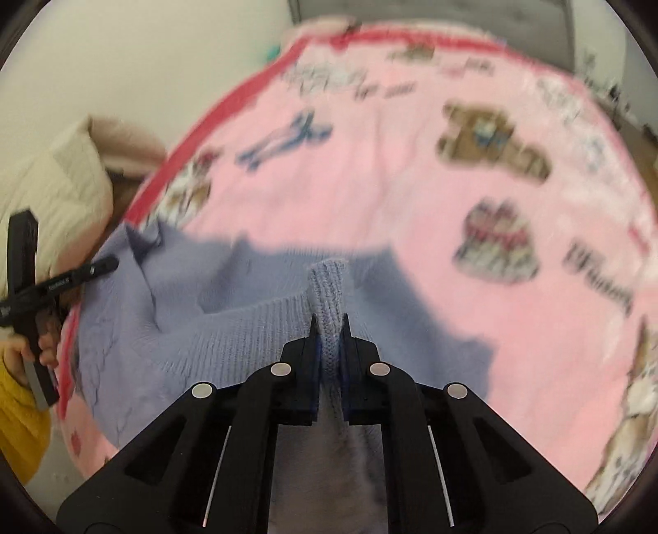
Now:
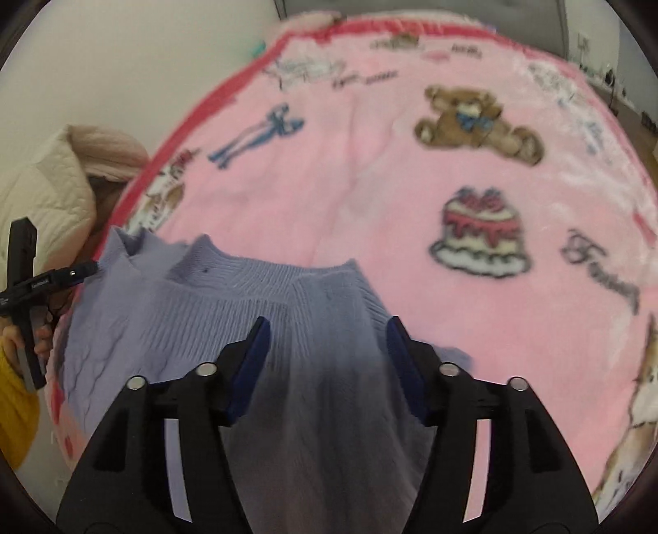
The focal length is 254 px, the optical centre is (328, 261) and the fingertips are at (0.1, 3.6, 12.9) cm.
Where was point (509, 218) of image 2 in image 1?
[520, 229]
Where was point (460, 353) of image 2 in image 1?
[481, 344]
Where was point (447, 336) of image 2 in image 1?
[469, 330]
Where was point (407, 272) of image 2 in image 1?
[436, 274]
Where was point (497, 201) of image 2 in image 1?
[510, 214]
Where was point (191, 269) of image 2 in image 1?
[234, 268]
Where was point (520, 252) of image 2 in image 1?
[529, 259]
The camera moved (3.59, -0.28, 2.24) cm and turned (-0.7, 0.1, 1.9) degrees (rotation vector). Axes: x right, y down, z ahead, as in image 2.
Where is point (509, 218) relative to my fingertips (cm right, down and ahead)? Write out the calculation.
Match in image 1: (520, 229)
Lens distortion: too large to triangulate
Estimated depth: about 19.4 cm
Right of the camera: about 17.2 cm
Down from the camera: about -4.1 cm
Offset = (right, down, depth) - fingertips = (17.2, -4.1, 19.4) - (0.1, 3.6, 12.9) = (17.1, -7.7, 6.5) cm
Is that point where the fingertips would close? no
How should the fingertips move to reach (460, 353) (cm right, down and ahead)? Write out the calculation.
Match in image 1: (481, 344)
Lens distortion: too large to triangulate
Estimated depth: about 15.0 cm
Right of the camera: about 9.2 cm
Down from the camera: about 6.5 cm
Offset = (right, down, depth) - fingertips = (9.2, 6.5, 15.0) - (0.1, 3.6, 12.9) = (9.1, 2.9, 2.1) cm
Is that point where the fingertips would close? no
